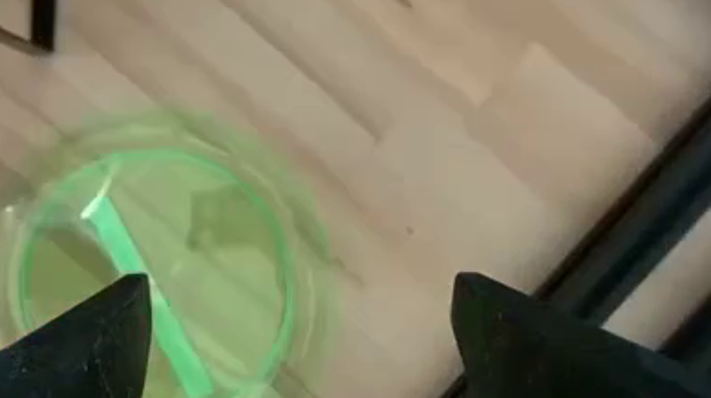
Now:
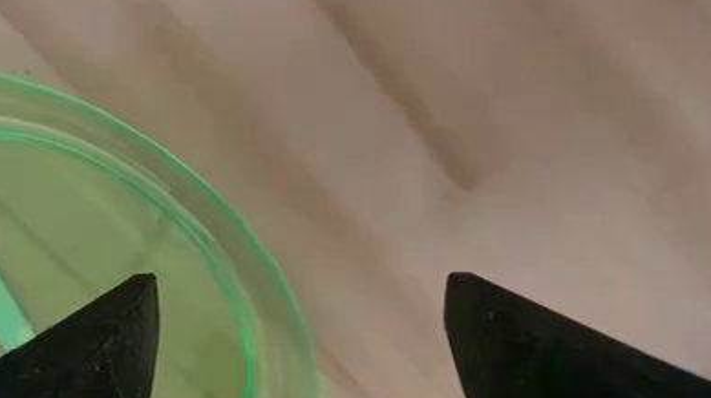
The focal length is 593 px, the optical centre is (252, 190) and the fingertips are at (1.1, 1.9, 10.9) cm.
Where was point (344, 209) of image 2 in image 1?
[326, 163]
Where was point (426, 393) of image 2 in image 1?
[393, 268]
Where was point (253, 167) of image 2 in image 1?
[278, 148]
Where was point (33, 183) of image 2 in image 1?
[161, 182]
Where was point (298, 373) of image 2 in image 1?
[318, 272]
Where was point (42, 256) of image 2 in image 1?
[164, 229]
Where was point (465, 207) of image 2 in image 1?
[381, 150]
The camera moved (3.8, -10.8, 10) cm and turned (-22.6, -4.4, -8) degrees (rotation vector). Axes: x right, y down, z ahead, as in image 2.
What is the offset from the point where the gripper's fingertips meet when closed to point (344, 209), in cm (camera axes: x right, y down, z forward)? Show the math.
Match in image 1: (326, 163)
Lens distortion: small
Without the rotation = (326, 163) rotated by (22.6, 4.4, 8) degrees = (404, -75)
Parallax in y = -75 - 209 = -284 px
Pixels from centre = -75 - 190 = -265 px
Depth = (focal length * move down - pixels from centre * move ahead) / parallax = (593 * (-10.8) - (-265) * 10) / (-284) = (-6404.4 - (-2650)) / (-284) = -3754.4 / (-284) = 13.2 cm
Right of the camera = (x - centre x) * depth / focal length = (344 - 252) * 13.2 / 593 = 2.0 cm
Down from the camera = (y - centre y) * depth / focal length = (209 - 190) * 13.2 / 593 = 0.4 cm
Offset = (right, down, depth) - fingertips = (2.0, 0.4, 13.2) - (1.1, 1.9, 10.9) = (0.9, -1.5, 2.3) cm
If I closed now, would that point be between the fingertips? no
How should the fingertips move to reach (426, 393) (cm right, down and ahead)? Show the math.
Match in image 1: (393, 268)
Lens distortion: small
Without the rotation = (393, 268) rotated by (22.6, 4.4, 8) degrees = (450, 53)
Parallax in y = 53 - 393 = -340 px
Pixels from centre = 53 - 190 = -137 px
Depth = (focal length * move down - pixels from centre * move ahead) / parallax = (593 * (-10.8) - (-137) * 10) / (-340) = (-6404.4 - (-1370)) / (-340) = -5034.4 / (-340) = 14.8 cm
Right of the camera = (x - centre x) * depth / focal length = (426 - 252) * 14.8 / 593 = 4.3 cm
Down from the camera = (y - centre y) * depth / focal length = (393 - 190) * 14.8 / 593 = 5.1 cm
Offset = (right, down, depth) - fingertips = (4.3, 5.1, 14.8) - (1.1, 1.9, 10.9) = (3.2, 3.2, 3.9) cm
If I closed now, would that point be between the fingertips? no
